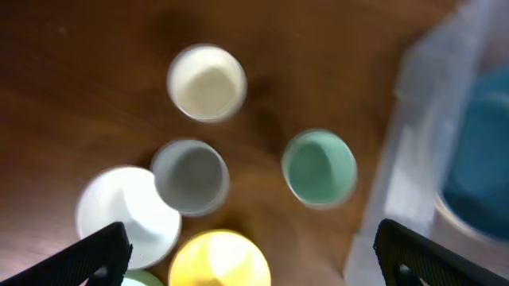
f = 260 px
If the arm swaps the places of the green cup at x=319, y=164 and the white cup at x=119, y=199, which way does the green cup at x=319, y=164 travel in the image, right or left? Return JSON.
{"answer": "left"}
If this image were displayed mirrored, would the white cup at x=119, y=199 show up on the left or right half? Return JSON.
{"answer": "right"}
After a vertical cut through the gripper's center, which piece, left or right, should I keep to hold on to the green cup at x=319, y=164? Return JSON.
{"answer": "right"}
